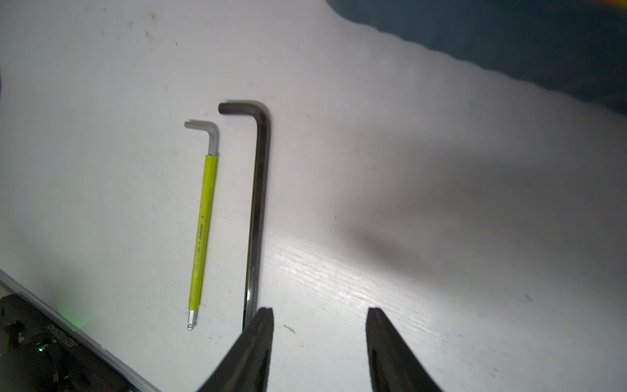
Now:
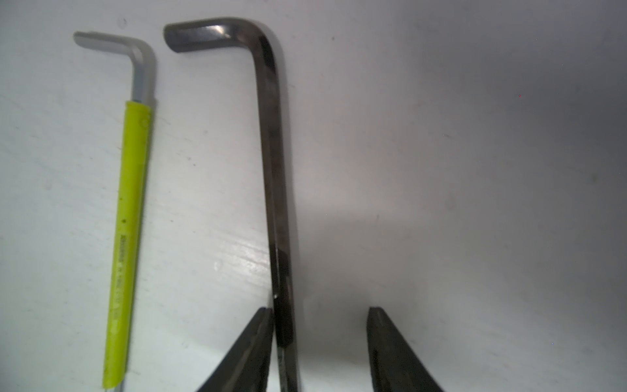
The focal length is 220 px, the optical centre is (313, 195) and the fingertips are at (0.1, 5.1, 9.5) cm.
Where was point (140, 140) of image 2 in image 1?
[211, 174]
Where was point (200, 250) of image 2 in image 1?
[238, 234]
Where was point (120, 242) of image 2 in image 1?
[200, 228]
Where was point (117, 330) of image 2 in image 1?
[196, 276]
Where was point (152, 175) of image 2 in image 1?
[216, 192]
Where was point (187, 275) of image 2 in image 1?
[231, 249]
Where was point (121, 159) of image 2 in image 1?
[202, 184]
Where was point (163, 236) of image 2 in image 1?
[220, 226]
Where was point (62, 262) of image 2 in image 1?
[172, 239]
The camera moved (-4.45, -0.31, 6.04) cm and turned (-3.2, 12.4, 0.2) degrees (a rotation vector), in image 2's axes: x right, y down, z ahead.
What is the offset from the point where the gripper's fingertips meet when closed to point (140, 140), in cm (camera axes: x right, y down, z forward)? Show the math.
In image 1: (211, 174)
Lens distortion: small
Corrected for the turn = (211, 174) rotated by (3.2, -12.4, -0.2) degrees = (144, 158)
Parallax in y = 158 − 140 = 18 px
Pixels from centre = 158 − 195 = -37 px
Depth = (focal length × move down − pixels from centre × move ahead) ÷ parallax = (220 × (-0.31) − (-37) × 6.04) ÷ 18 = (-68.2 − (-223.48)) ÷ 18 = 155.28 ÷ 18 = 8.6 cm
Right of the camera ≈ -6.8 cm
Down from the camera ≈ -2.0 cm
From the fingertips = (right, down, depth) − fingertips = (-6.8, -2.0, 8.6) − (0.1, 5.1, 9.5) = (-6.9, -7.1, -0.9) cm
Between the fingers? no
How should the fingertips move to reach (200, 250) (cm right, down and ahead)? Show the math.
In image 1: (238, 234)
Lens distortion: small
Corrected for the turn = (238, 234) rotated by (3.2, -12.4, -0.2) degrees = (181, 225)
Parallax in y = 225 − 250 = -25 px
Pixels from centre = 225 − 195 = 30 px
Depth = (focal length × move down − pixels from centre × move ahead) ÷ parallax = (220 × (-0.31) − 30 × 6.04) ÷ (-25) = (-68.2 − 181.2) ÷ (-25) = -249.4 ÷ (-25) = 10.0 cm
Right of the camera ≈ -5.1 cm
Down from the camera ≈ 2.3 cm
From the fingertips = (right, down, depth) − fingertips = (-5.1, 2.3, 10.0) − (0.1, 5.1, 9.5) = (-5.2, -2.8, 0.5) cm
Between the fingers? no
